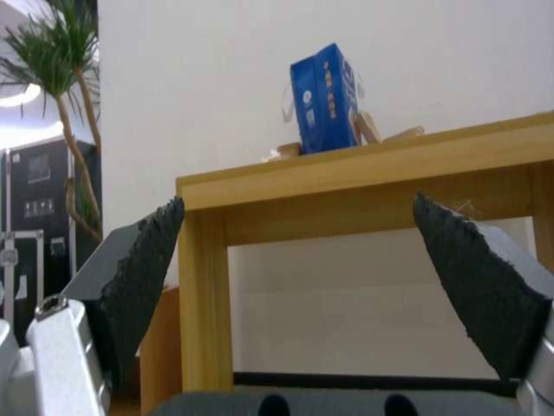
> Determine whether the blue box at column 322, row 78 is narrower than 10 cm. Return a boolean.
false
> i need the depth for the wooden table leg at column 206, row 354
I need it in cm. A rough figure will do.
From the lens, the wooden table leg at column 206, row 354 is about 119 cm away.
